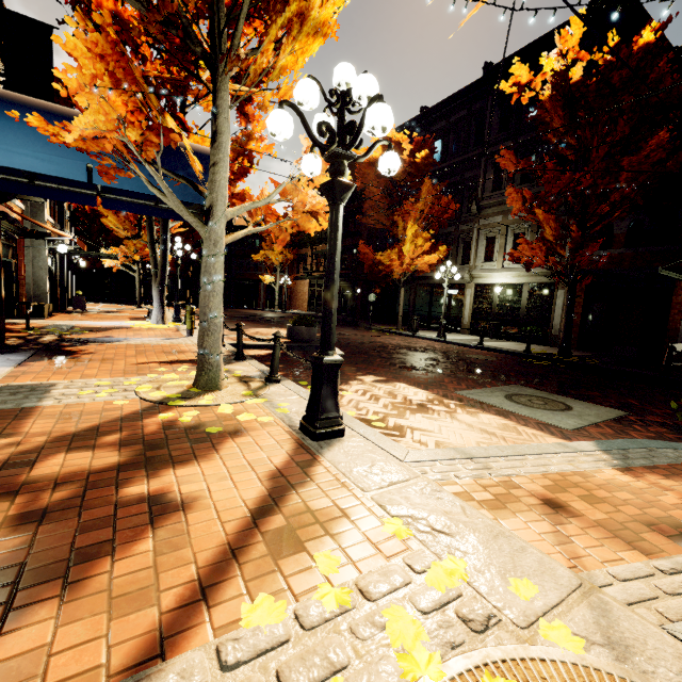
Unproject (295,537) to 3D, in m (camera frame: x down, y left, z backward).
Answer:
(1.22, 0.28, -2.12)

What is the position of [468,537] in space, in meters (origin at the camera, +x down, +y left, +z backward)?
(1.26, -0.81, -2.18)

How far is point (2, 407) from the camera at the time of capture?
12.5ft

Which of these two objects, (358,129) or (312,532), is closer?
(312,532)

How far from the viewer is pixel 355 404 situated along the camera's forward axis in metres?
5.34

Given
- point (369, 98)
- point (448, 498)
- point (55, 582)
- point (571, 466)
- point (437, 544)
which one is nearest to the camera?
point (55, 582)

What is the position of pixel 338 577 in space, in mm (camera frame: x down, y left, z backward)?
(1268, 14, -1832)

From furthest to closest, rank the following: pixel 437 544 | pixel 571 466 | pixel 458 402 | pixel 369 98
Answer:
pixel 458 402, pixel 571 466, pixel 369 98, pixel 437 544

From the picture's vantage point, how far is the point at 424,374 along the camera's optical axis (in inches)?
318

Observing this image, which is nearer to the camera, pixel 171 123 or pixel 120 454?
pixel 120 454

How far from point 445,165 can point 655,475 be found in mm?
21935

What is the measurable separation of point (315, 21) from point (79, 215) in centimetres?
3881

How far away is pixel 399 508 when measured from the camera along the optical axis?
244cm

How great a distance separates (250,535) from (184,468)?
1064 mm

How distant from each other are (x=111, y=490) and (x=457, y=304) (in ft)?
68.1

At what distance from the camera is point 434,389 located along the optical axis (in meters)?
6.66

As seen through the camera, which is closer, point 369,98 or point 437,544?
point 437,544

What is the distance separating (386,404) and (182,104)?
45.2ft

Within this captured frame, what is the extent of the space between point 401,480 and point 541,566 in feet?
3.61

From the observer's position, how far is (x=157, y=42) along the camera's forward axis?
5414 mm

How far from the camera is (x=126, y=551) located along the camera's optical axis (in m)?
1.90

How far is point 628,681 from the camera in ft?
4.49

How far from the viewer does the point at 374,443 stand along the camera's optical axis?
353 centimetres
